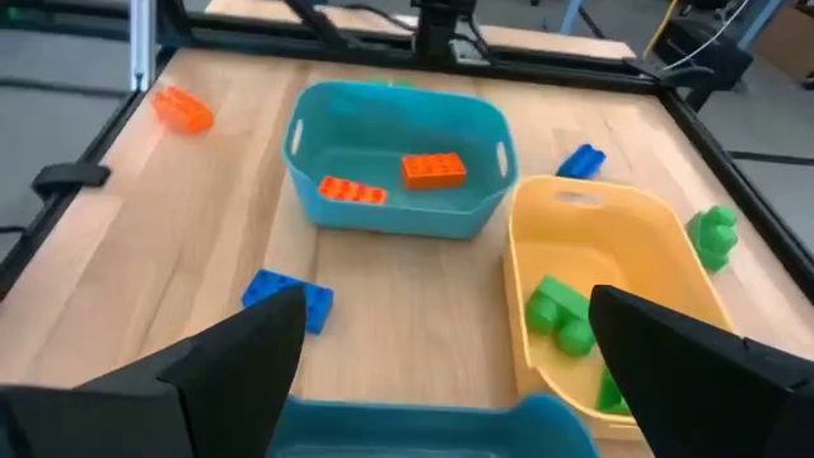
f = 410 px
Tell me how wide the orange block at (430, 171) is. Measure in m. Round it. 0.04 metres
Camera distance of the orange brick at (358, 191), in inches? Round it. 15 inches
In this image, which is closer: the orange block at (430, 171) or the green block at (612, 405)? the green block
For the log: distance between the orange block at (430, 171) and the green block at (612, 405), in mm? 256 millimetres
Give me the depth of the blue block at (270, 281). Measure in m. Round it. 0.32 metres
